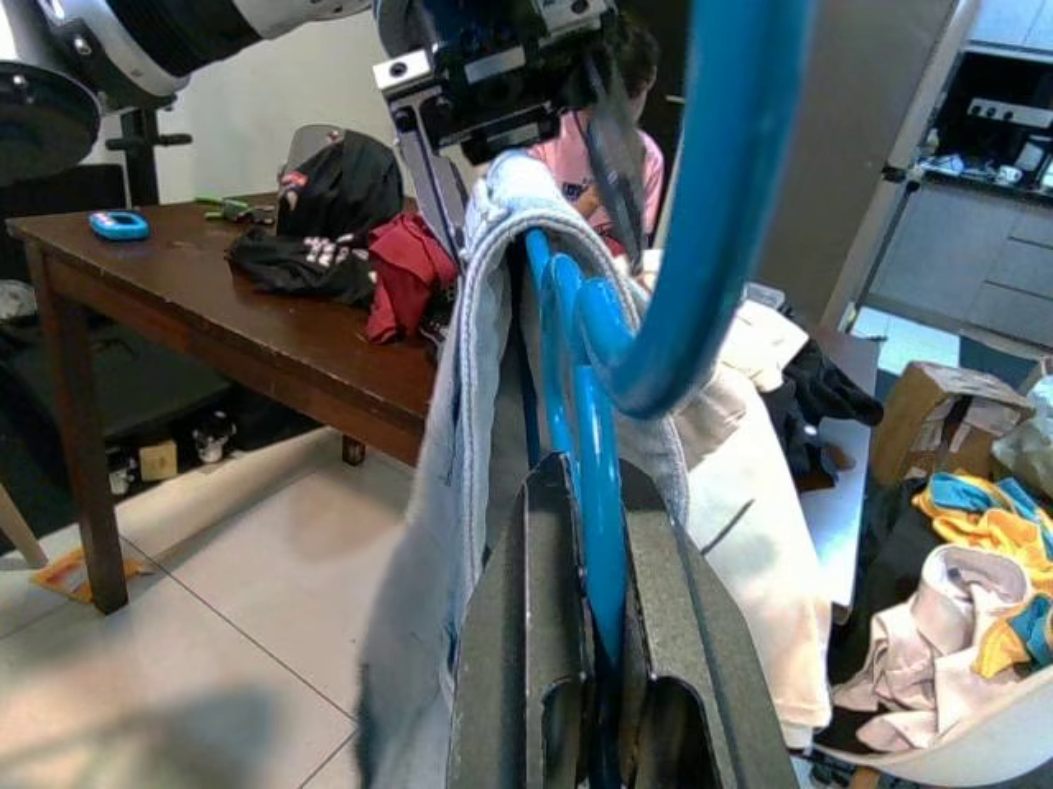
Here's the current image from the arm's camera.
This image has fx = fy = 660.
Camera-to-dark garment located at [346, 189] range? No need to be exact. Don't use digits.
eighty centimetres
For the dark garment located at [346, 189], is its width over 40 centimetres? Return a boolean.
false
